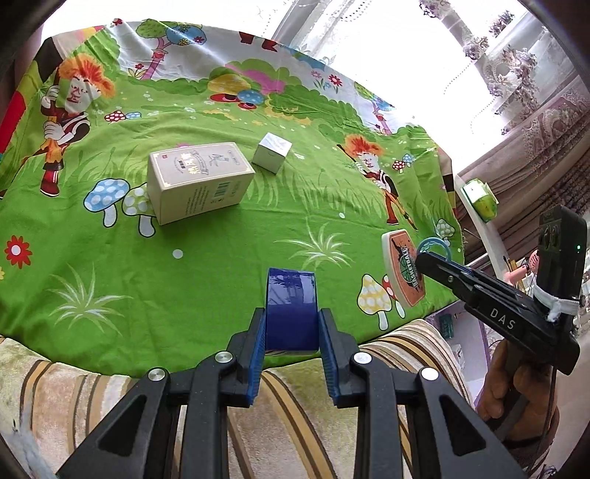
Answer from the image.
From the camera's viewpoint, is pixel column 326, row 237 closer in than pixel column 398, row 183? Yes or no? yes
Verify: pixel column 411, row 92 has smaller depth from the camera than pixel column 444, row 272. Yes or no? no
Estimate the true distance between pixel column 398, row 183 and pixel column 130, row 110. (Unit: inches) 22.4 inches
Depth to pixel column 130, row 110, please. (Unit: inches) 9.3 inches
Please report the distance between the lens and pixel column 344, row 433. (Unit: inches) 4.3 inches
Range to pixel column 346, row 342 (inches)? 3.6 inches
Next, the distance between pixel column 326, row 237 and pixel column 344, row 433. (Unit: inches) 8.9 inches
